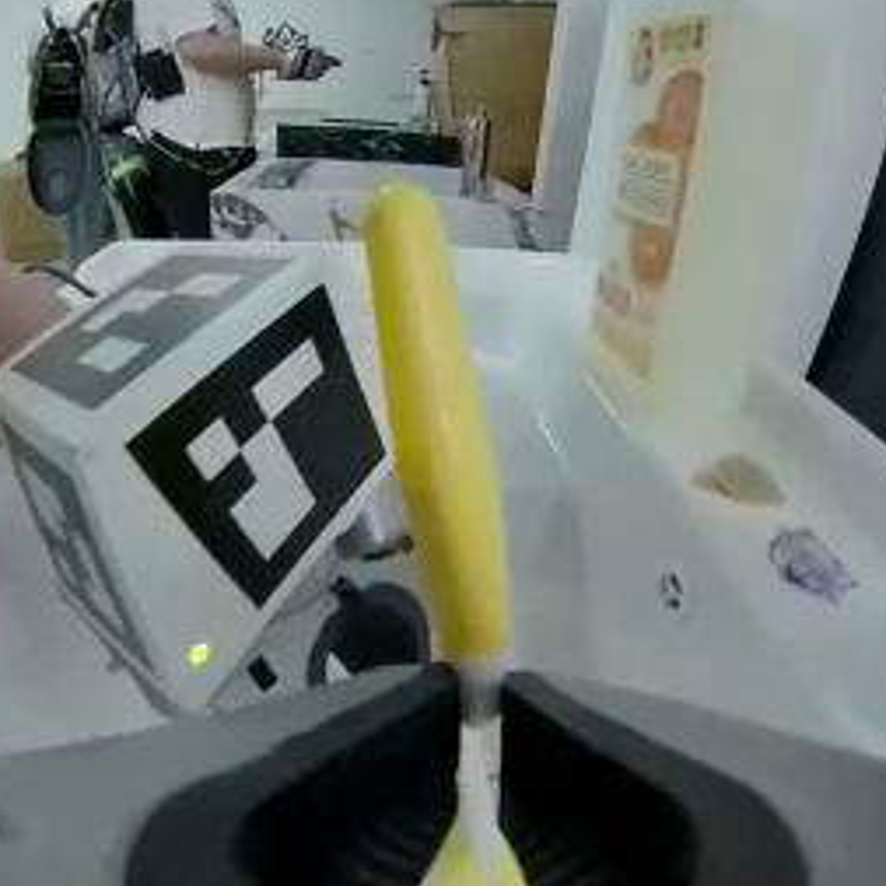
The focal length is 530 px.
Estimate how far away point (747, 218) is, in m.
0.227
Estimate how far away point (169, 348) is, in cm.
8.7
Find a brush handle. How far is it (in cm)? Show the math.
Location: (446, 471)
Endpoints: (392, 434), (485, 415)
Span in the image = √((485 − 392)² + (434 − 415)²) = 95 px
Physical span ≈ 1.8 cm
Depth = focal length × physical span / span in the image = 530 × 1.8 / 95 = 10.0 cm
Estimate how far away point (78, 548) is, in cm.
9.0
